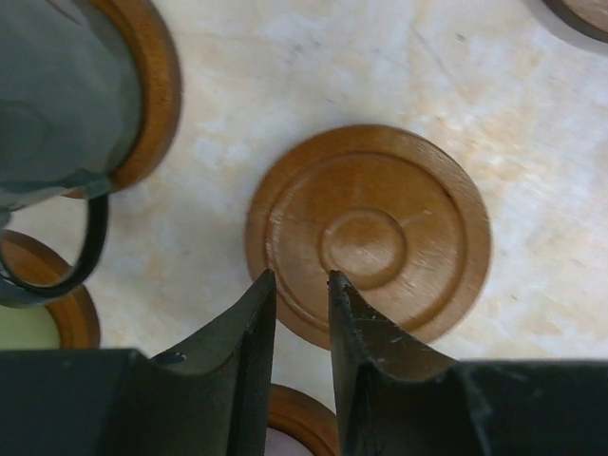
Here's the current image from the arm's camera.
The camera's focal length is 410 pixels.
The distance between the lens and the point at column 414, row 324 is 19 centimeters.
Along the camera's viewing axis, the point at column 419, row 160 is 17 centimeters out.
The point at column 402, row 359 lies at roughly 7 centimeters from the camera.
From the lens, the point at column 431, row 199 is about 17 centimeters away.
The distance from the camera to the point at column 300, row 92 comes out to 18 centimeters.
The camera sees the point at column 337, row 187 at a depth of 18 centimeters.
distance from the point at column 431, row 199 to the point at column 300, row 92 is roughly 7 centimeters
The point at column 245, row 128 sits 19 centimeters from the camera.
